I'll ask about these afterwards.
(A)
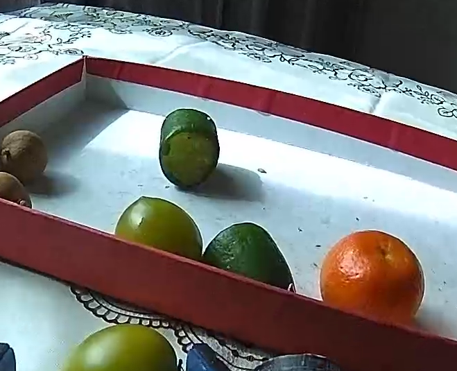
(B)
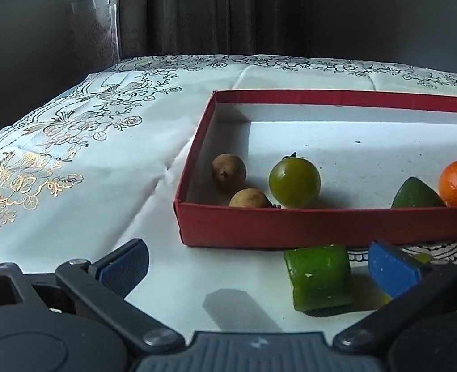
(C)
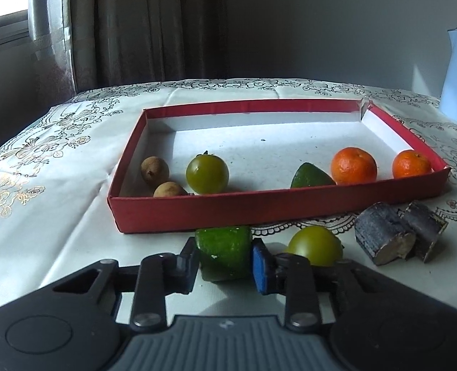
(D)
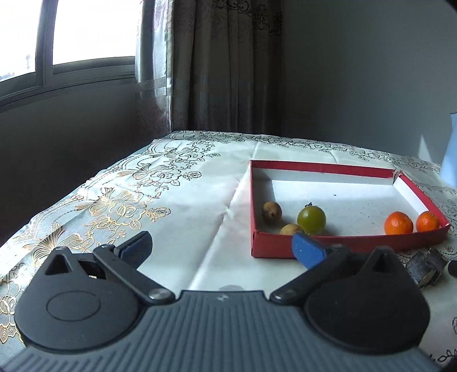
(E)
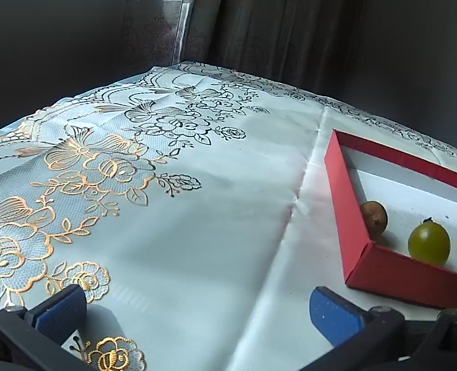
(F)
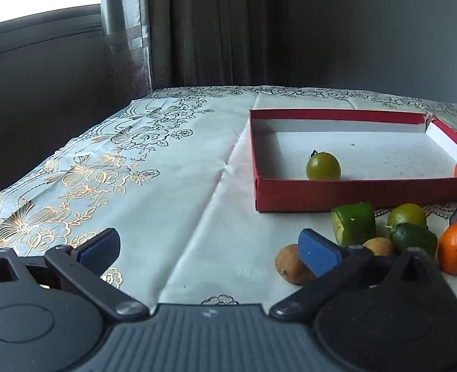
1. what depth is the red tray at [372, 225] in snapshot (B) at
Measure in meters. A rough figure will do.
Approx. 0.18 m
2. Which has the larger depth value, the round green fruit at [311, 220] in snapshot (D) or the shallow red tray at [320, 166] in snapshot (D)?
The shallow red tray
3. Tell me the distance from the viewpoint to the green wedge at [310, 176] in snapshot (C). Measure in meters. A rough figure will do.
Approx. 0.20 m
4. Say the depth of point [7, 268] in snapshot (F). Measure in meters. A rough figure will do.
Approx. 0.07 m
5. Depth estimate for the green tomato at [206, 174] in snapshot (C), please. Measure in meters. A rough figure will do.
Approx. 0.21 m
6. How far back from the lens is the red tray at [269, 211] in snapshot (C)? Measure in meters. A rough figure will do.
Approx. 0.19 m
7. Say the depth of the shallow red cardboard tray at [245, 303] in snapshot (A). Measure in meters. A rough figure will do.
Approx. 0.18 m
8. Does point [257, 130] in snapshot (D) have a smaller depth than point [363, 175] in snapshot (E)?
No
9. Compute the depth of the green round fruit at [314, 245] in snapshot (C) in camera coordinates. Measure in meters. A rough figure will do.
Approx. 0.14 m
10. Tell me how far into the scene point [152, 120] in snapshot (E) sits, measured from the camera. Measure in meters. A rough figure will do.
Approx. 0.35 m
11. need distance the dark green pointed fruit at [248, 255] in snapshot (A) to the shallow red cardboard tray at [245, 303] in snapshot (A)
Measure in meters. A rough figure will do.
Approx. 0.02 m
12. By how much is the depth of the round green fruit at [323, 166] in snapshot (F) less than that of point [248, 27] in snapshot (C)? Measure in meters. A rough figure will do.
0.87 m
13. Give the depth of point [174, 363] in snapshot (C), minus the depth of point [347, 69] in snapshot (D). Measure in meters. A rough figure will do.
-0.89 m
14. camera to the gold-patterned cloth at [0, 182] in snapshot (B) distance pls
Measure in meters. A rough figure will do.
Approx. 0.27 m
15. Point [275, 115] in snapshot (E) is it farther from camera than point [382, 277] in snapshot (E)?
Yes
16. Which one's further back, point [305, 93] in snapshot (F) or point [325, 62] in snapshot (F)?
Point [325, 62] in snapshot (F)
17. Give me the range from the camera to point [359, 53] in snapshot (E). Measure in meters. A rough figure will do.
Approx. 1.20 m
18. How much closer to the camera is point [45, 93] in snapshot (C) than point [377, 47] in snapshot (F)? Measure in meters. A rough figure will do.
0.37 m
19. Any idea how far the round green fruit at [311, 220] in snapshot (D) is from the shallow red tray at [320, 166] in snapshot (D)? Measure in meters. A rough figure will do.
Approx. 0.16 m
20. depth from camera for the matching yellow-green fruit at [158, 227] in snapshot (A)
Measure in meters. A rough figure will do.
Approx. 0.19 m
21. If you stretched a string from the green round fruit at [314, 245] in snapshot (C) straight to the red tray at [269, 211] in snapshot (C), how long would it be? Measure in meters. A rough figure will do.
Approx. 0.05 m
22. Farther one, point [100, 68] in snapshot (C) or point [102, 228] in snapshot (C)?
Point [100, 68] in snapshot (C)
